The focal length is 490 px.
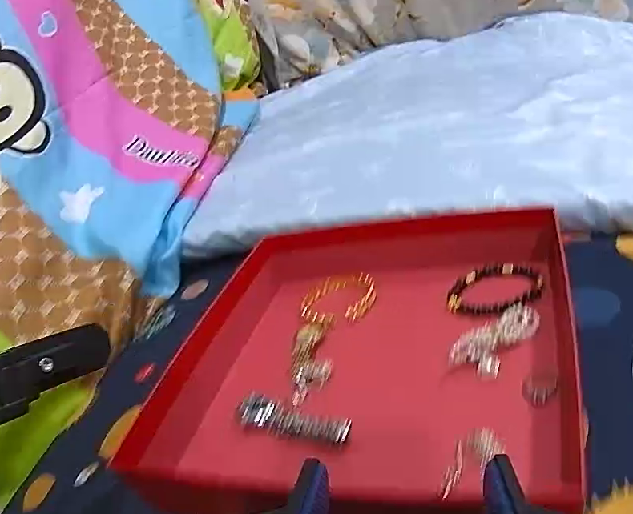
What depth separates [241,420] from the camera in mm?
305

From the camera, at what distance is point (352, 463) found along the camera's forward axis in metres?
0.25

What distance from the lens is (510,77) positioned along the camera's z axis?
748mm

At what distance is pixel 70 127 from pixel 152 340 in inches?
13.53

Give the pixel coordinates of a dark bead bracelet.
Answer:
(496, 288)

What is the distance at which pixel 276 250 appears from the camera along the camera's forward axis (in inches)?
16.81

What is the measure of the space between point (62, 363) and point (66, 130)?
52.7 cm

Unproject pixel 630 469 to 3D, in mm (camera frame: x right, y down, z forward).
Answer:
(150, 99, 188)

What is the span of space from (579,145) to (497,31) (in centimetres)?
68.5

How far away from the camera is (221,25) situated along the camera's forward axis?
3.114 feet

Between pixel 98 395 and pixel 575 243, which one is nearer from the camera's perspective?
pixel 575 243

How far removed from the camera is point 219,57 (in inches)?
37.02

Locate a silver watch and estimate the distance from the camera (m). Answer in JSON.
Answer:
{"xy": [294, 425], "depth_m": 0.280}

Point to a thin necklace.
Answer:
(472, 453)

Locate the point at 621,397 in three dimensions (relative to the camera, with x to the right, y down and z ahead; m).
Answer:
(0.166, 0.073, 0.226)

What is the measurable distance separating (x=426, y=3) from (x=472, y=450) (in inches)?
42.24

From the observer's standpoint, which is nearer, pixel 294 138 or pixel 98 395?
pixel 98 395

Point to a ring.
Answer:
(539, 388)

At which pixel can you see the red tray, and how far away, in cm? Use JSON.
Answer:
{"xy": [179, 373], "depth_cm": 30.9}

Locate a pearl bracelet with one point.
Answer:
[496,338]

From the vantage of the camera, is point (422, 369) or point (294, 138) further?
point (294, 138)

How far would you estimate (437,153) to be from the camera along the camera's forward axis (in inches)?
20.16

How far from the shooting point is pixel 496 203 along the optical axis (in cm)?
38.4
